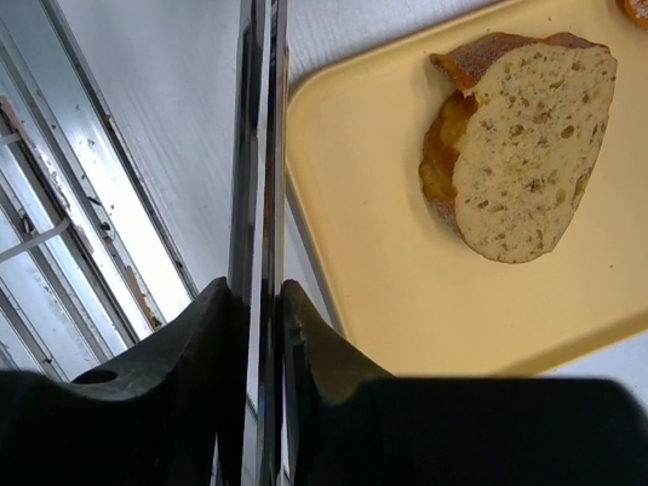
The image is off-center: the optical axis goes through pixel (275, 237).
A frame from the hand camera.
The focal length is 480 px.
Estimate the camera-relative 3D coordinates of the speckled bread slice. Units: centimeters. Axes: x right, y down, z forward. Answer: (11.9, -4.7, 23.5)
